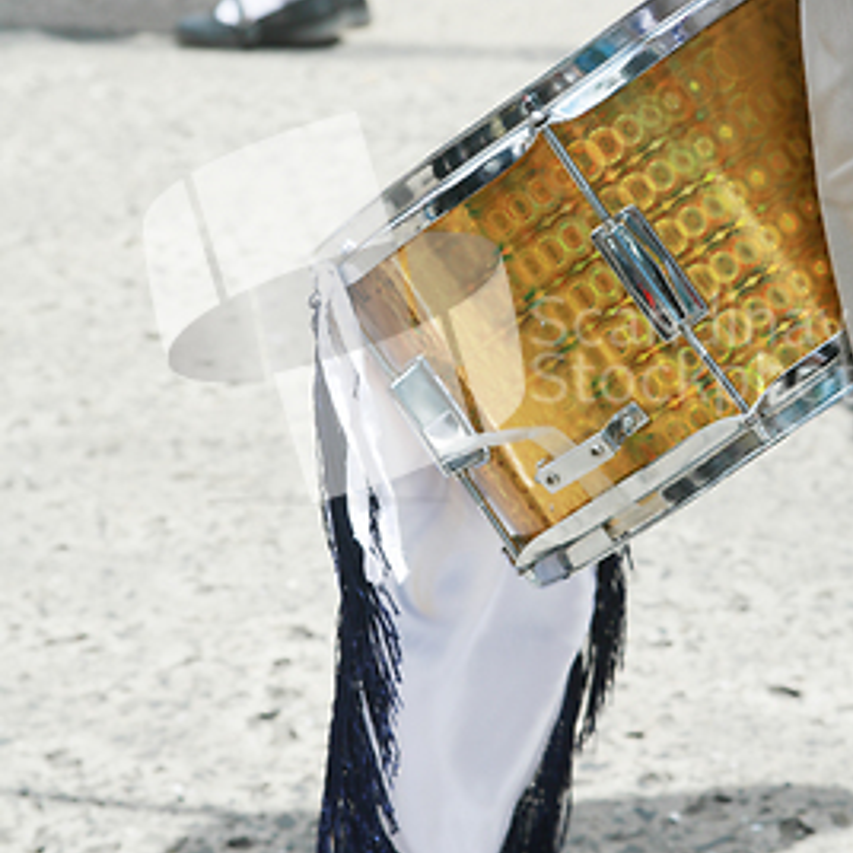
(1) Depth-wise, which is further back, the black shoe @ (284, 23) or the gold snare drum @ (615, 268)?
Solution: black shoe
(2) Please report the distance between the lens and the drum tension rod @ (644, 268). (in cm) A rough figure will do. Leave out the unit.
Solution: 155
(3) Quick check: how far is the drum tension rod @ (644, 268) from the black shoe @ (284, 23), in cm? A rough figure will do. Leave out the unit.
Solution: 211
